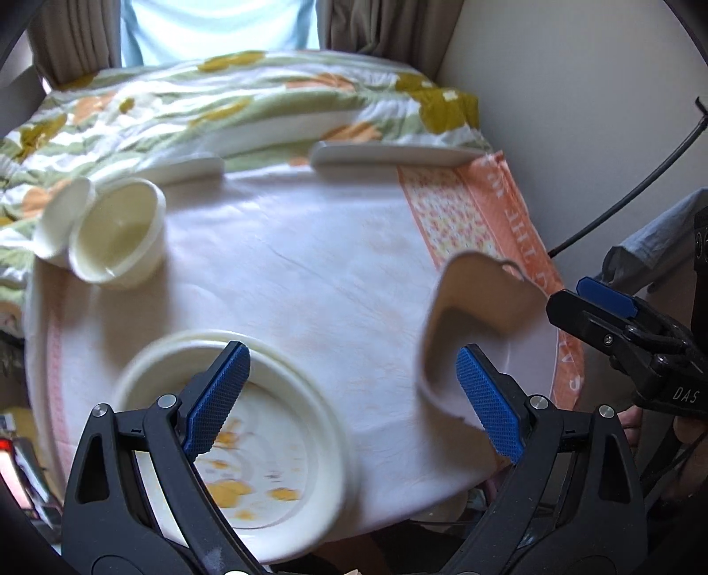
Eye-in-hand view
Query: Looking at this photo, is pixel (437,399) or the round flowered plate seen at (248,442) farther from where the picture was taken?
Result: Pixel (437,399)
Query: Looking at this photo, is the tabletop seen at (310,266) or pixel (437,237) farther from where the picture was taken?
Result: Pixel (437,237)
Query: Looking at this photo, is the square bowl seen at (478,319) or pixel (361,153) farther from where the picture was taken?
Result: Pixel (361,153)
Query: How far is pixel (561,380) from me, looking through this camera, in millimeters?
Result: 253 mm
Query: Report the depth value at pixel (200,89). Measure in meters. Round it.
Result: 0.65 m
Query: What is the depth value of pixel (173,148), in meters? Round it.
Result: 0.48 m
